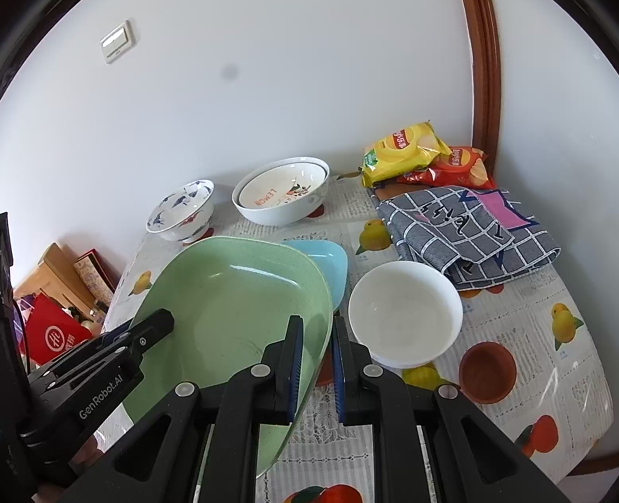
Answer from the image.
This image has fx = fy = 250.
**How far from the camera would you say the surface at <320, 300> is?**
5.2 inches.

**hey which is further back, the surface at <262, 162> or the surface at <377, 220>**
The surface at <262, 162>.

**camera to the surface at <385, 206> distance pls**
14.5 inches.

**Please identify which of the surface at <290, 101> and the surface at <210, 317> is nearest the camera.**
The surface at <210, 317>.

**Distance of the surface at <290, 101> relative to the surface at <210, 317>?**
18.8 inches.

